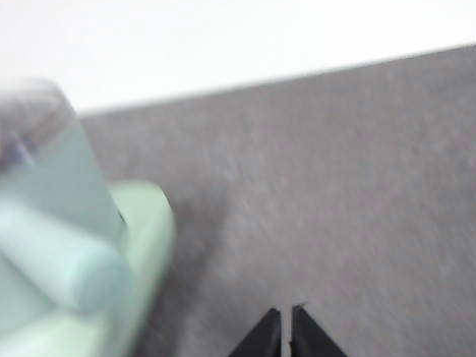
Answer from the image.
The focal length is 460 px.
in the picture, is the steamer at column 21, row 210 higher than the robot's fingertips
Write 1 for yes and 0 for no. 1
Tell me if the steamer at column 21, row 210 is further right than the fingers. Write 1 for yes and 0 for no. 0
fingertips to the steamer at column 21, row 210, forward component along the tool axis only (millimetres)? 112 mm
